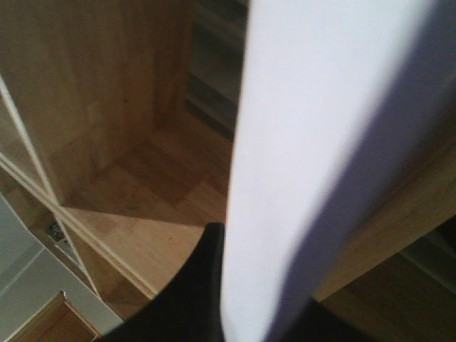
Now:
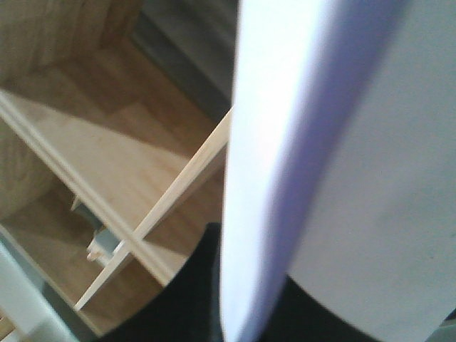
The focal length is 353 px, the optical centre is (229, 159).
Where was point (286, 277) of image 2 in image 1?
on the gripper
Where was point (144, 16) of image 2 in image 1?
[195, 77]
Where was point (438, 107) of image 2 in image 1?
out of view
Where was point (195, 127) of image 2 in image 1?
hidden
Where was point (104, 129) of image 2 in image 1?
[173, 224]
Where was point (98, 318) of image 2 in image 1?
out of view
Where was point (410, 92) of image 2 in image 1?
out of view
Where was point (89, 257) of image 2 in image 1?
hidden
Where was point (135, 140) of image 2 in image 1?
hidden
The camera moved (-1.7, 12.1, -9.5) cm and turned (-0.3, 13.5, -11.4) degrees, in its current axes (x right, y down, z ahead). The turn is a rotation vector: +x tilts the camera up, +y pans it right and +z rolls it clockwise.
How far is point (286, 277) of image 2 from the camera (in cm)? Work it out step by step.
Match in image 1: it moves with the camera, so can't triangulate
Depth by eye ≈ 8.8 cm
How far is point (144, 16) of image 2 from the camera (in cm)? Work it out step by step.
Match in image 1: (195, 77)
Lens distortion: small
Without the rotation = (195, 77) rotated by (0.3, -13.5, 11.4) degrees = (126, 57)
Parallax in y = 57 - 16 = 41 px
Pixels from centre = 57 - 159 = -102 px
Depth = (focal length × move down - pixels from centre × move ahead) / parallax = (353 × 12.1 - (-102) × (-9.5)) / 41 = (4271.3 - 969) / 41 = 3302.3 / 41 = 80.5 cm
